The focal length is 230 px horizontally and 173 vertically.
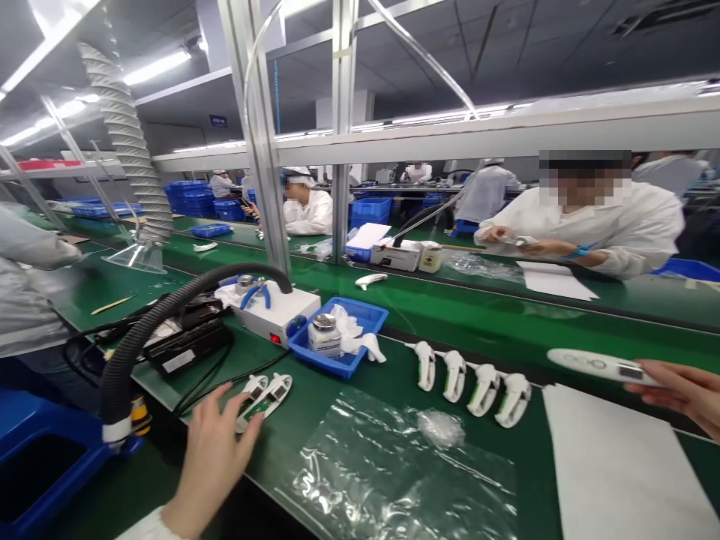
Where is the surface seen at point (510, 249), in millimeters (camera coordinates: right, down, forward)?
(609, -118, 1146)

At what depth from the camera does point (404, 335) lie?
1.829ft

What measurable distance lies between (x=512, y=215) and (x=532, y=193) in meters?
0.113

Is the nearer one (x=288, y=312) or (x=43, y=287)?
(x=288, y=312)

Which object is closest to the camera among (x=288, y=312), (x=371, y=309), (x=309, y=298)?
(x=288, y=312)

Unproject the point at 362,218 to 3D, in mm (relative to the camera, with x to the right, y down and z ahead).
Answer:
(14, -987, 3434)

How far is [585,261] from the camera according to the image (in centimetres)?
89.9

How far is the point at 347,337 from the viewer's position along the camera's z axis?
0.521 m

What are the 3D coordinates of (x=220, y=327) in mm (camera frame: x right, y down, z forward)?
(-295, 165, 450)

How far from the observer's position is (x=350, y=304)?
1.883 feet

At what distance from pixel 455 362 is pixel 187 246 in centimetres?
127.7

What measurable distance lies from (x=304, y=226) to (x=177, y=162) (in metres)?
0.754

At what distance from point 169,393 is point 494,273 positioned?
1.008 m

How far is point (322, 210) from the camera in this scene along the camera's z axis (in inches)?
49.24

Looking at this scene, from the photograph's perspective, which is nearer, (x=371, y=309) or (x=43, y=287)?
(x=371, y=309)

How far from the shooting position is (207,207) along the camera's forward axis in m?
4.720

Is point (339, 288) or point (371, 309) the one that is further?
point (339, 288)

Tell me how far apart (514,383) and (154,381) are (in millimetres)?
631

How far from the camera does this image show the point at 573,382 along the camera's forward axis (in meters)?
0.471

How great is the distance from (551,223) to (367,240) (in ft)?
2.063

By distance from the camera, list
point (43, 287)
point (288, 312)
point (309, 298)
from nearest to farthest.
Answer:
point (288, 312)
point (309, 298)
point (43, 287)

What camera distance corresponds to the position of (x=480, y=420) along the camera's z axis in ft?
1.311

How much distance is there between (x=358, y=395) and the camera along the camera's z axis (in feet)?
1.343
